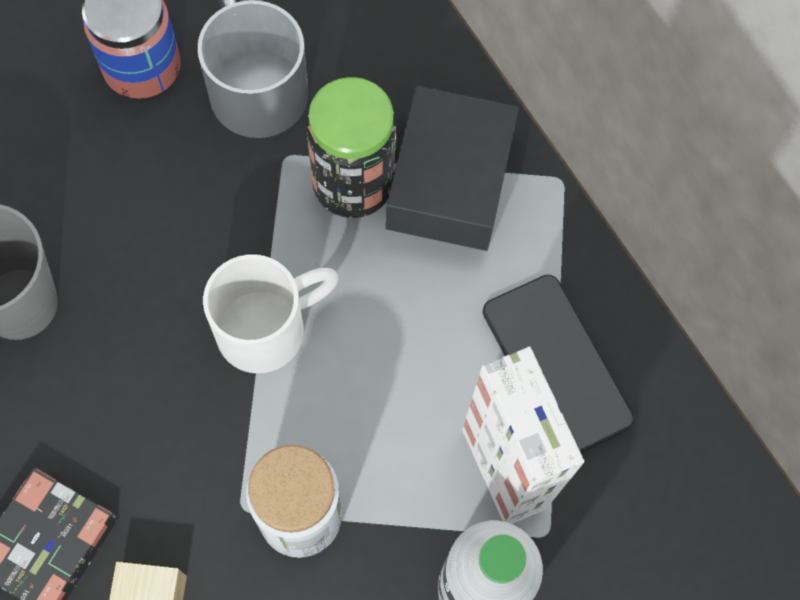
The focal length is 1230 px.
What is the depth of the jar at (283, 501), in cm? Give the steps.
Real size ≈ 6.5 cm
Endpoints: (248, 506), (339, 495)
Size in pixels = √((339 − 248)² + (506 − 495)²) = 92 px
Distance from the camera = focal length × real size / size in pixels = 1230 × 6.5 / 92 = 86.9 cm
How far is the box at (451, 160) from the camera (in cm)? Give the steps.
Real size ≈ 12.3 cm
Endpoints: (435, 239), (465, 96)
Size in pixels = √((465 − 435)² + (239 − 96)²) = 146 px
Distance from the camera = focal length × real size / size in pixels = 1230 × 12.3 / 146 = 103.6 cm
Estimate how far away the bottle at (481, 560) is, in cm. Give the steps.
Real size ≈ 6.4 cm
Endpoints: (446, 560), (540, 560)
Size in pixels = 540 − 446 = 94 px
Distance from the camera = focal length × real size / size in pixels = 1230 × 6.4 / 94 = 83.7 cm
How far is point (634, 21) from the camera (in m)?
1.424
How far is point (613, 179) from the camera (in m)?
1.706
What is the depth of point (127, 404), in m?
1.000
